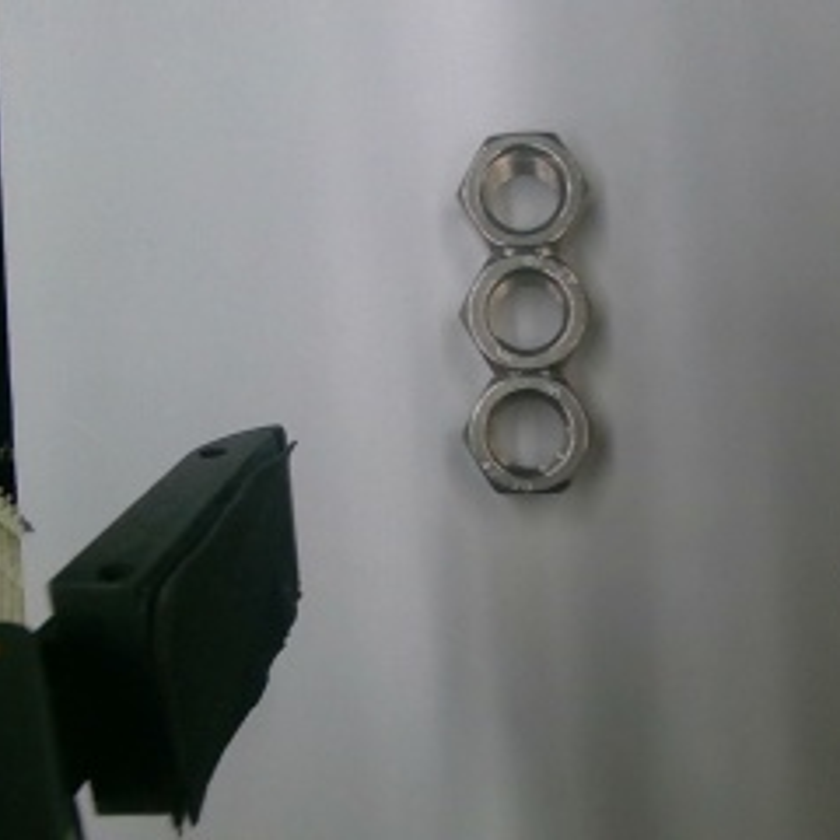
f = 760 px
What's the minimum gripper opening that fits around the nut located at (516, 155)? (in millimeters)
21
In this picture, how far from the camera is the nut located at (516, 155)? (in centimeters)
13.6
